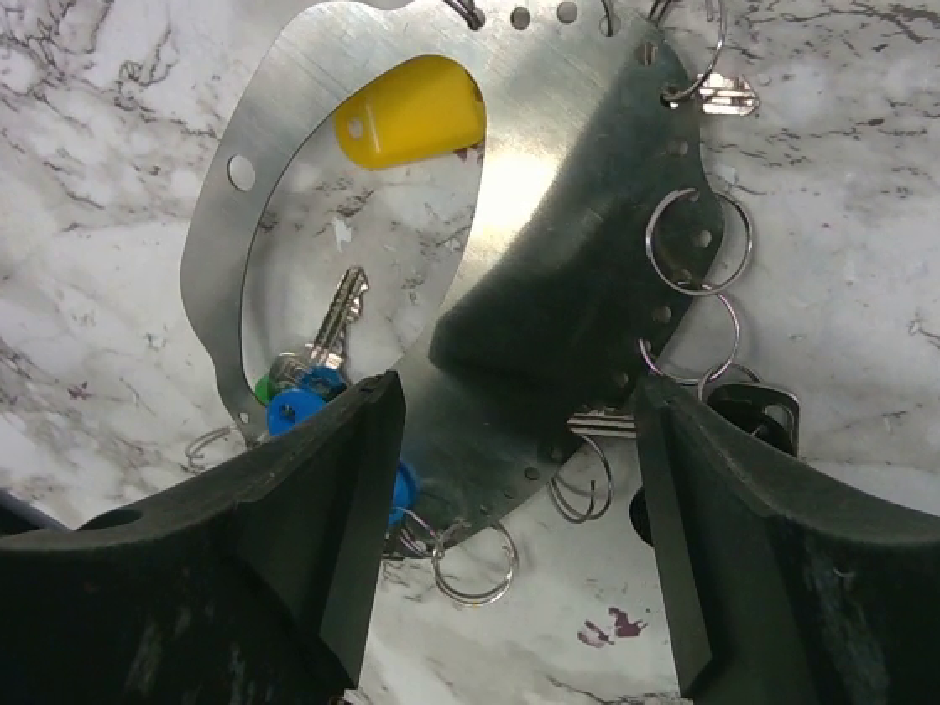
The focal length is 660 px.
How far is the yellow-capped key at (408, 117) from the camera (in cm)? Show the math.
True span ≈ 2.1 cm
Endpoints: (395, 67), (420, 158)
Span in the image = sqrt((420 - 395)^2 + (158 - 67)^2) = 94 px
Depth = focal length * true span / span in the image = 660 * 2.1 / 94 = 14.7 cm
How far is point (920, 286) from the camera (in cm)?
12.8
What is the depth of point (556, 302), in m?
0.151
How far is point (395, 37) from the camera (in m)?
0.145
